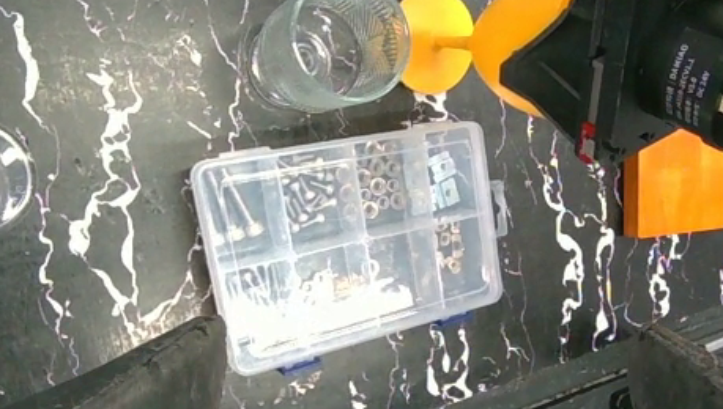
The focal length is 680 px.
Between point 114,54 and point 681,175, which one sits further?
point 681,175

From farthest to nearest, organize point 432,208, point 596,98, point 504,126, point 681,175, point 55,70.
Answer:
point 681,175 → point 504,126 → point 432,208 → point 55,70 → point 596,98

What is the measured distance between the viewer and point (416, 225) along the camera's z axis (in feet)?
1.56

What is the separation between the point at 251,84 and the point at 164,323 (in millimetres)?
165

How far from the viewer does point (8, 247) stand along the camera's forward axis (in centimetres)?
41.2

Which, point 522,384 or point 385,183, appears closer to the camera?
point 385,183

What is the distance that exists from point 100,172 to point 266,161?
0.10m

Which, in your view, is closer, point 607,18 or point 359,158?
point 607,18

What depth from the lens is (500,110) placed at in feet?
1.77

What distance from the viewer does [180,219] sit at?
17.67 inches

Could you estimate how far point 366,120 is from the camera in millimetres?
496

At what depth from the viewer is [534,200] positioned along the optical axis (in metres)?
0.56

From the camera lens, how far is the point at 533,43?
33.9cm

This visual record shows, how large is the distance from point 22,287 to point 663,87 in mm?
363

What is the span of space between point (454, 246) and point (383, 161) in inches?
3.22

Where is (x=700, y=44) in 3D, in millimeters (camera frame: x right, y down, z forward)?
(128, -61, 249)

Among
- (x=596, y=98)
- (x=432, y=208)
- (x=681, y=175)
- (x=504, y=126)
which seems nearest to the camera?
(x=596, y=98)

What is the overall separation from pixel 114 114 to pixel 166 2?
0.249ft

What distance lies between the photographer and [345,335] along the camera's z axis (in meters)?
0.45

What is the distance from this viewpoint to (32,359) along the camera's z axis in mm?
418

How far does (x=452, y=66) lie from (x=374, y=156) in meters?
0.09

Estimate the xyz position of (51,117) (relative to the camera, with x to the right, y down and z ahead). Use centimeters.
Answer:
(-17.7, -5.0, 41.8)

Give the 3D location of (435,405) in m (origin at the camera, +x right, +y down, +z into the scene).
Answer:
(0.060, 0.160, 0.531)
